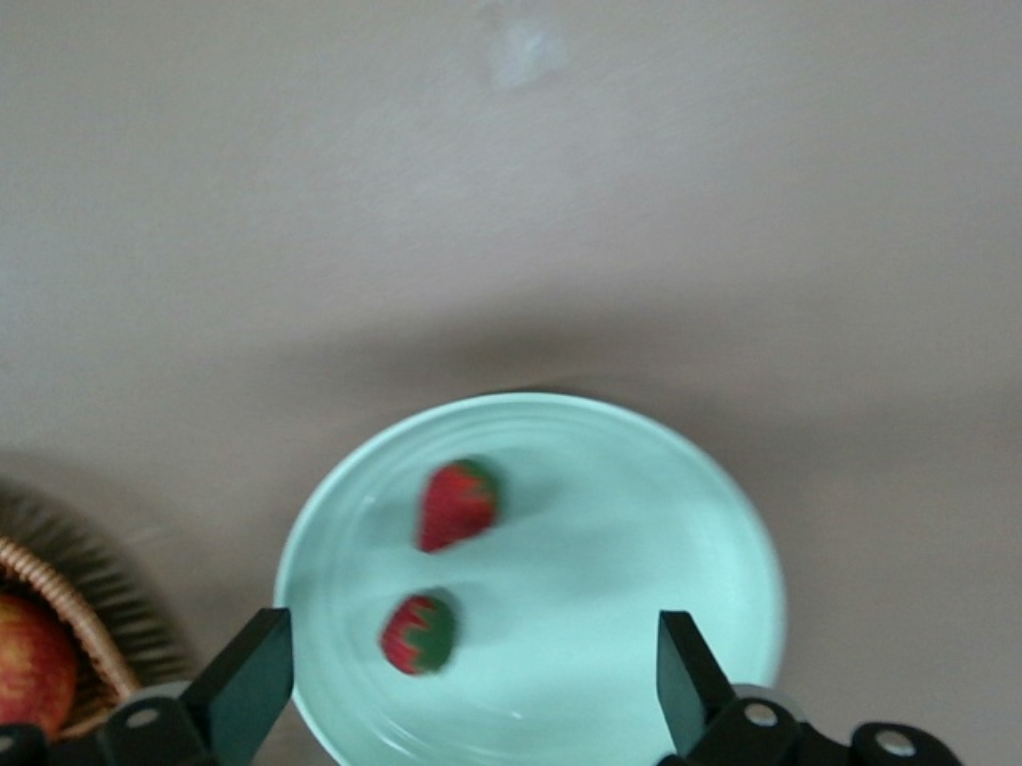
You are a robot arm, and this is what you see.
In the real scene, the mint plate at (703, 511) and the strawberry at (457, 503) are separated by 9.7 centimetres, point to point.
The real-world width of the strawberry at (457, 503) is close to 2.8 centimetres.
